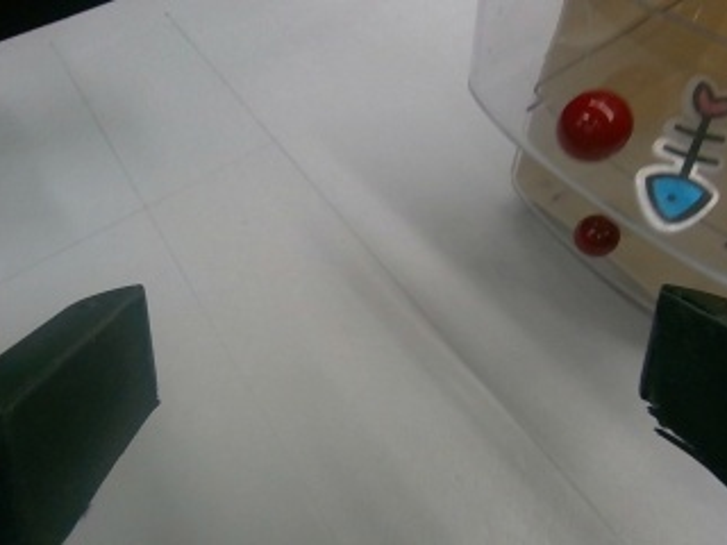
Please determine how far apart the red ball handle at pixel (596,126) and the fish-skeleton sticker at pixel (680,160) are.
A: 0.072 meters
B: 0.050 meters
B
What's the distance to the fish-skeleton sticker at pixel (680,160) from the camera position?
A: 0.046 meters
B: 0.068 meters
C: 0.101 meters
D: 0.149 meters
D
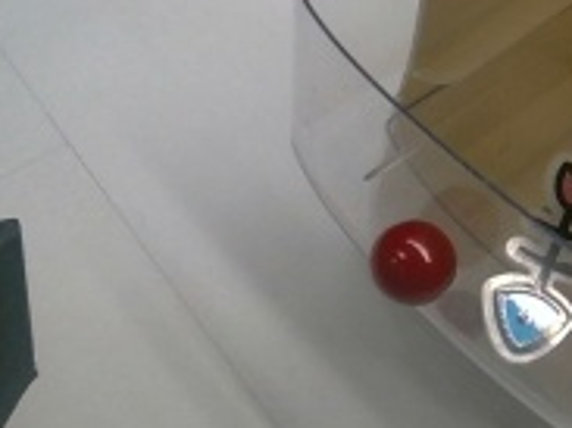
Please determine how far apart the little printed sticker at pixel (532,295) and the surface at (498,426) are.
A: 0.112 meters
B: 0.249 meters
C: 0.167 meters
A
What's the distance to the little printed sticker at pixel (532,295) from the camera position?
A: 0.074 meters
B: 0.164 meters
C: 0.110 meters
B
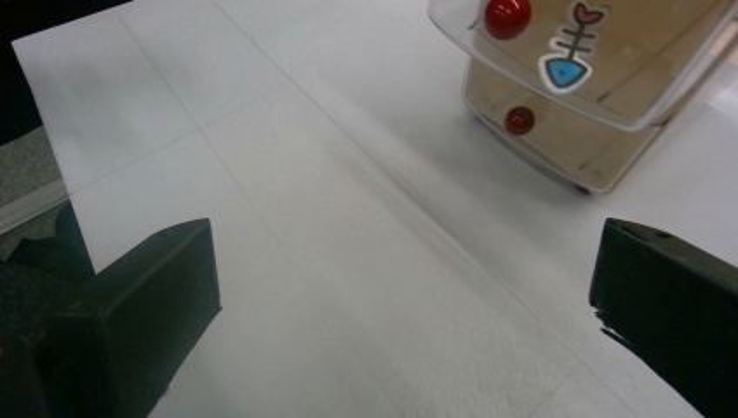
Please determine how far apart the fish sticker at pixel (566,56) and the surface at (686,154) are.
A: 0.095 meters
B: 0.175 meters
B
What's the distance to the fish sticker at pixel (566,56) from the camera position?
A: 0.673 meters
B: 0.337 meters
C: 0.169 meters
C
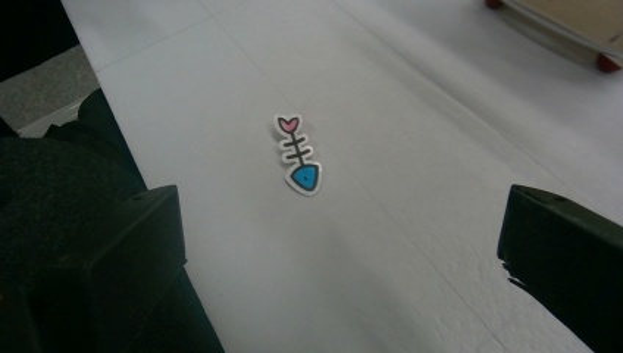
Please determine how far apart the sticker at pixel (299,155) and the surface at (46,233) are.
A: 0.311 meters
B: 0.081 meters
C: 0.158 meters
C
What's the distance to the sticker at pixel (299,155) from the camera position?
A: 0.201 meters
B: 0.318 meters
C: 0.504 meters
A
